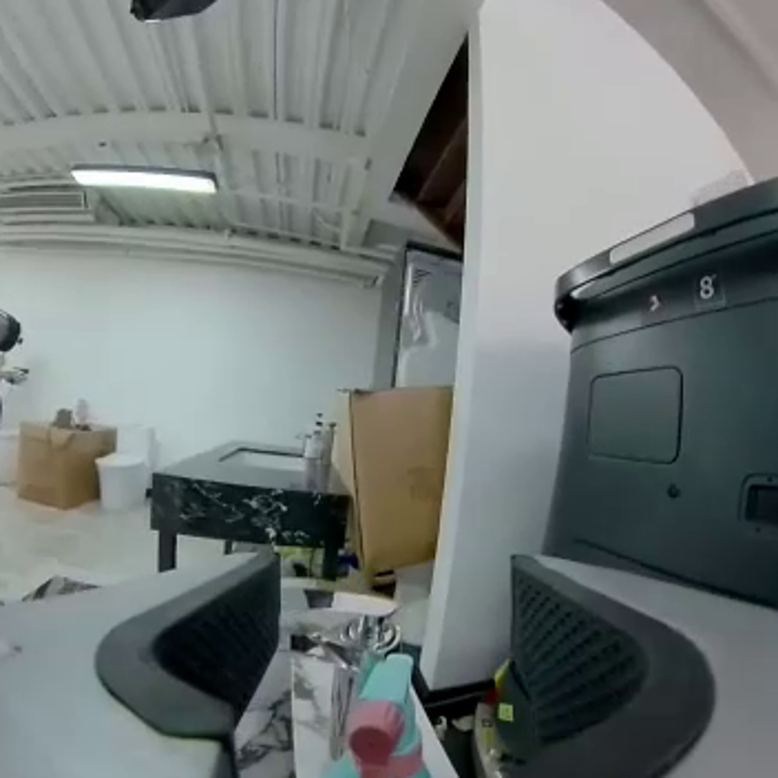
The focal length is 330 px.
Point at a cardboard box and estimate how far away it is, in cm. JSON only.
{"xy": [390, 436], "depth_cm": 79.9}
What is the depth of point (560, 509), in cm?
51.4
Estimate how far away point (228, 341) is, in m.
3.12
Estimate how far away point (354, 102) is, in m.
1.68
